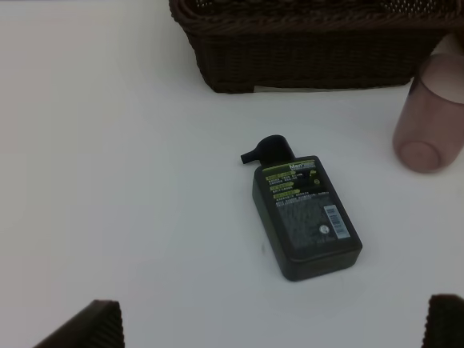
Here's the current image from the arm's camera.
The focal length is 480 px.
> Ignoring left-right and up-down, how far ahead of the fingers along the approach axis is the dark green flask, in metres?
0.254
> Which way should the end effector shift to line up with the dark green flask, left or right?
right
